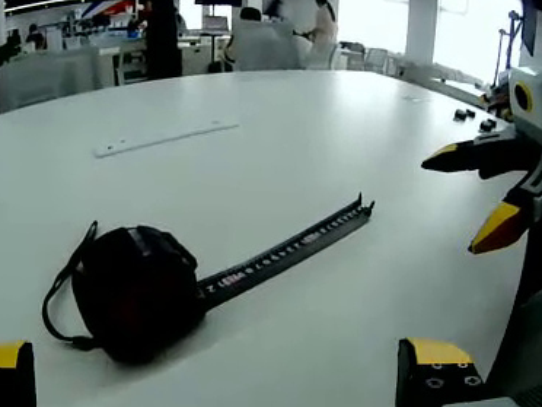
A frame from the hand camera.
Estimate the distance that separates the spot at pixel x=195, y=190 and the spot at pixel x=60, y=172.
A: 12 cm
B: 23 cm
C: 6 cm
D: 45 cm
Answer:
B
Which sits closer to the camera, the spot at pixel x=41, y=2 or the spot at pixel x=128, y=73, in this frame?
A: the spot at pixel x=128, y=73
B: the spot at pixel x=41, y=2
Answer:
A
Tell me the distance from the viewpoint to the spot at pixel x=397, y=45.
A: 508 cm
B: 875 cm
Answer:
A
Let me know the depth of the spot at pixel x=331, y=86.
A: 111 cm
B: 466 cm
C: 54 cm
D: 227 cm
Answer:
A
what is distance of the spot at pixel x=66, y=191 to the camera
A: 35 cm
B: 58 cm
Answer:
A
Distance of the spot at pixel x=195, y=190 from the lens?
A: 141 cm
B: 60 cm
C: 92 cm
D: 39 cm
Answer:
D
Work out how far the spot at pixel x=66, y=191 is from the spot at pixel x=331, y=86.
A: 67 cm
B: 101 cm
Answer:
B
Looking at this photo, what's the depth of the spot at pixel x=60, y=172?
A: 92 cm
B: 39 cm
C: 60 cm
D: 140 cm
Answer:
B
